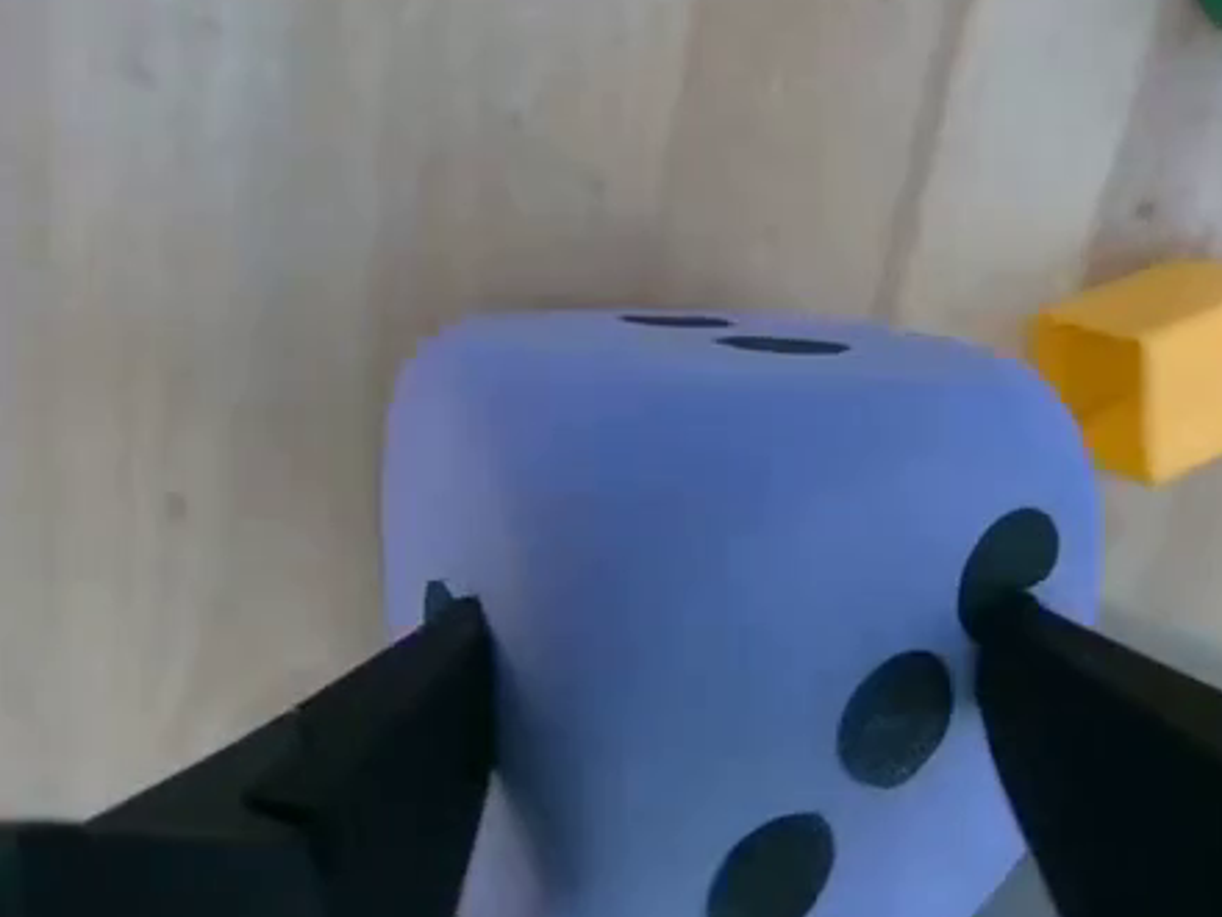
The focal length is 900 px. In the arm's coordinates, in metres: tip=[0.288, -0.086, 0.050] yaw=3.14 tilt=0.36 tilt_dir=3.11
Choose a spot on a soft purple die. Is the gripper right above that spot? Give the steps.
Soft purple die: pixel (715, 487)
Spot straight below the gripper: (729, 624)
Gap right in the picture: about -0.011 m
Gap up in the picture: about 0.026 m
Picture right, in the arm's axes = (cos(yaw), sin(yaw)) = (cos(3.14), sin(3.14)) = (-1.000, 0.002)
Picture up, in the arm's axes = (-sin(yaw), cos(yaw)) = (-0.002, -1.000)
Move = gap right * picture right + gap up * picture up = -0.011 * (-1.000, 0.002) + 0.026 * (-0.002, -1.000) = (0.011, -0.026) m
Goal = tip + move = (0.288, -0.086) + (0.011, -0.026) = (0.299, -0.112) m
Distance to move = sqrt(0.011^2 + (-0.026)^2) = 0.028 m
Lined up (within 0.02 m)? 0.028 >= 0.02, so no
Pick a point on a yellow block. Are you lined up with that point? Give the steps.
Yellow block: pixel (1178, 351)
Spot straight below the gripper: (729, 624)
Gap right in the picture: about 0.093 m
Gap up in the picture: about 0.021 m
Picture right, in the arm's axes = (cos(yaw), sin(yaw)) = (cos(3.14), sin(3.14)) = (-1.000, 0.002)
Picture up, in the arm's axes = (-sin(yaw), cos(yaw)) = (-0.002, -1.000)
Move = gap right * picture right + gap up * picture up = 0.093 * (-1.000, 0.002) + 0.021 * (-0.002, -1.000) = (-0.093, -0.021) m
Goal = tip + move = (0.288, -0.086) + (-0.093, -0.021) = (0.195, -0.107) m
Distance to move = sqrt((-0.093)^2 + (-0.021)^2) = 0.095 m
Lined up (within 0.02 m)? 0.095 >= 0.02, so no
